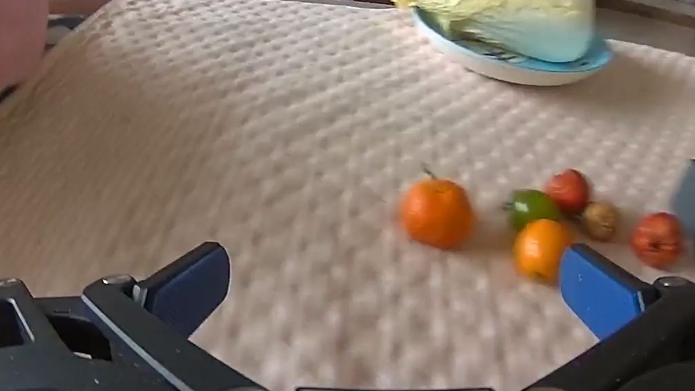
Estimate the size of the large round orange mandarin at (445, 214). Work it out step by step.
Actual span ≈ 4.1 cm
Endpoints: (402, 201), (474, 223)
Span in the image = √((474 - 402)² + (223 - 201)²) = 75 px
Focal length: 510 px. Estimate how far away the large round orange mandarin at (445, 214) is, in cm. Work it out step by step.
Distance = focal length × actual span / span in the image = 510 × 4.1 / 75 = 27.9 cm
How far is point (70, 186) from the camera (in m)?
0.26
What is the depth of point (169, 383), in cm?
6.1
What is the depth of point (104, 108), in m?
0.33
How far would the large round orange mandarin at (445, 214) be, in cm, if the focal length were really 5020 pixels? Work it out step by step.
Distance = focal length × actual span / span in the image = 5020 × 4.1 / 75 = 274.4 cm
